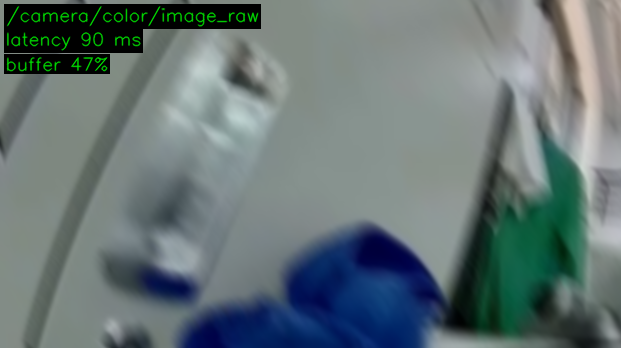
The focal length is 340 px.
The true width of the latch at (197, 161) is 0.04 meters.
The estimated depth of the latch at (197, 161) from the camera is 0.13 meters.
